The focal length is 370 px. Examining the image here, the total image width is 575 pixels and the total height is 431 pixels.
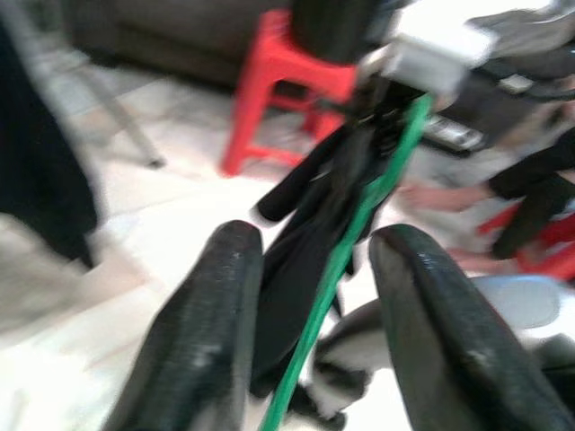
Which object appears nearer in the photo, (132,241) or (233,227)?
(233,227)

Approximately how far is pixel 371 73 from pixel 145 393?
23.3 cm

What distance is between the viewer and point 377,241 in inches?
3.89

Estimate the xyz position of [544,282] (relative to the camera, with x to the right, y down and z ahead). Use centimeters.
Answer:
(21.7, 5.5, 31.2)

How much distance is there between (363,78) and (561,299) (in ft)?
0.80

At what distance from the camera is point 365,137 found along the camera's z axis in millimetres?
251

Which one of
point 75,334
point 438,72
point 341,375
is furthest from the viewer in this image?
point 75,334

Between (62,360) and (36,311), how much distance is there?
133 millimetres

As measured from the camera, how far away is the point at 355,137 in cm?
25.7

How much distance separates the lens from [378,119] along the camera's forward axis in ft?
0.80

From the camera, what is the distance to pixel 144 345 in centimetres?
6.6

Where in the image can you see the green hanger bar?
(335,286)

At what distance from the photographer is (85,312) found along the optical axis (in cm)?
81.8

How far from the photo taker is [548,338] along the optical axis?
283 millimetres

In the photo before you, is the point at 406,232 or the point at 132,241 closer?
the point at 406,232

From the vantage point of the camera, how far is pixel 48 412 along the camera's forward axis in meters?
0.69

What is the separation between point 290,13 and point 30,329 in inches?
37.32

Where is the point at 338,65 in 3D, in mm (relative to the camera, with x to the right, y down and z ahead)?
(119, -393, 925)
